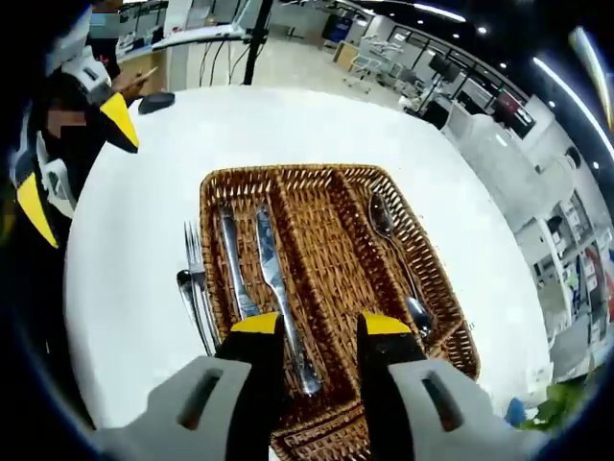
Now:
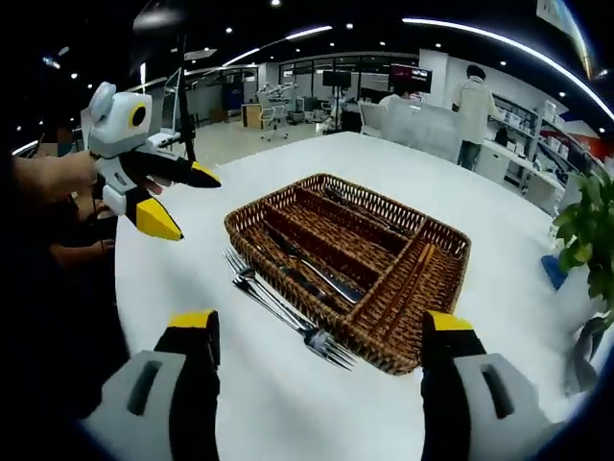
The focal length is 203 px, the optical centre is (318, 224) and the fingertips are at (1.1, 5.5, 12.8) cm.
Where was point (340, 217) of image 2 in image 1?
[365, 249]
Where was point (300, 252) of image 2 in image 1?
[284, 280]
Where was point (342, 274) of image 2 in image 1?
[316, 349]
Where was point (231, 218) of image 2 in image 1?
[216, 179]
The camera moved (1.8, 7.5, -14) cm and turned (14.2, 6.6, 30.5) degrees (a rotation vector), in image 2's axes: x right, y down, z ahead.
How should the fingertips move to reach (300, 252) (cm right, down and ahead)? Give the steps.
Same point in image 1: (284, 280)
Lens distortion: small
Corrected for the turn = (284, 280) rotated by (-14.2, -6.6, -30.5) degrees = (307, 357)
Parallax in y = 357 - 252 = 105 px
Pixels from centre = 357 - 224 = 133 px
Depth = (focal length · move down - pixels from centre · move ahead) / parallax = (203 · 7.5 - 133 · (-14)) / 105 = (1522.5 - (-1862)) / 105 = 3384.5 / 105 = 32.2 cm
Right of the camera = (x - centre x) · depth / focal length = (300 - 318) · 32.2 / 203 = -2.9 cm
Down from the camera = (y - centre y) · depth / focal length = (252 - 224) · 32.2 / 203 = 4.4 cm
Offset = (right, down, depth) - fingertips = (-2.9, 4.4, 32.2) - (1.1, 5.5, 12.8) = (-4.0, -1.1, 19.4) cm
Is that point where the fingertips would close? no
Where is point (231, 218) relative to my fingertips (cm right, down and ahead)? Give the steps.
Same point in image 1: (216, 179)
Lens distortion: large, but it has little effect on this depth
Corrected for the turn = (216, 179) rotated by (-14.2, -6.6, -30.5) degrees = (188, 295)
Parallax in y = 295 - 218 = 77 px
Pixels from centre = 295 - 224 = 71 px
Depth = (focal length · move down - pixels from centre · move ahead) / parallax = (203 · 7.5 - 71 · (-14)) / 77 = (1522.5 - (-994)) / 77 = 2516.5 / 77 = 32.7 cm
Right of the camera ≈ -14.9 cm
Down from the camera ≈ -1.0 cm
Offset = (right, down, depth) - fingertips = (-14.9, -1.0, 32.7) - (1.1, 5.5, 12.8) = (-16.0, -6.5, 19.9) cm
Is that point where the fingertips would close? no
